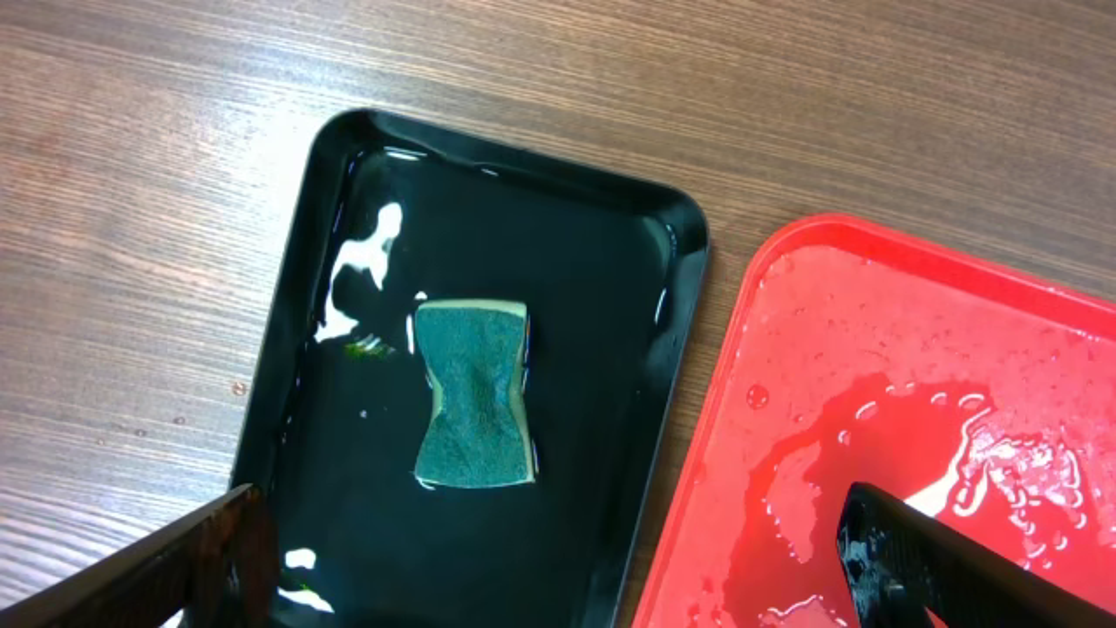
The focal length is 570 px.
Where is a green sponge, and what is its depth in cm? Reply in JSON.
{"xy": [471, 330], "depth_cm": 26.6}
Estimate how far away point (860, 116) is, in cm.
30.7
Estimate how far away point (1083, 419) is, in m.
0.310
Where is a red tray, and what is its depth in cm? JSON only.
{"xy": [916, 374], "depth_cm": 30.6}
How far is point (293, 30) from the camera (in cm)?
29.4
